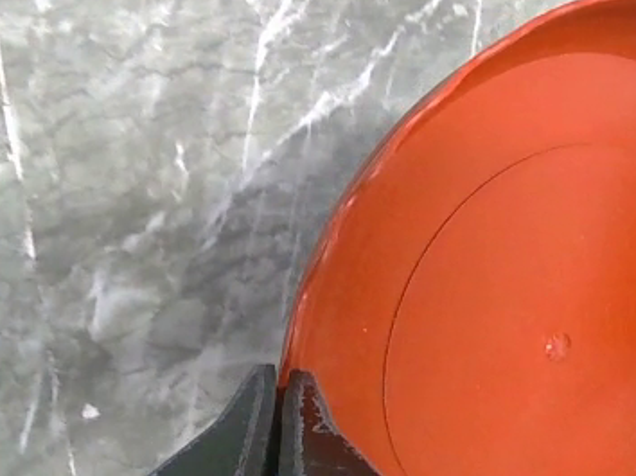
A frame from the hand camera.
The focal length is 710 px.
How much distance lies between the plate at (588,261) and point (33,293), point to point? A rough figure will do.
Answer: Around 160 mm
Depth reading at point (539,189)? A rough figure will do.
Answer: Around 171 mm
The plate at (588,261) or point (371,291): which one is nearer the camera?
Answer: Point (371,291)
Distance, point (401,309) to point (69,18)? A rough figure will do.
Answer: Around 140 mm
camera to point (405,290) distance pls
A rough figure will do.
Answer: Around 159 mm
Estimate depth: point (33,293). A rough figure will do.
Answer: Around 212 mm
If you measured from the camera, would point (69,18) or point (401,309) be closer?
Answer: Point (401,309)
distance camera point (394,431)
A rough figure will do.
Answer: Around 162 mm
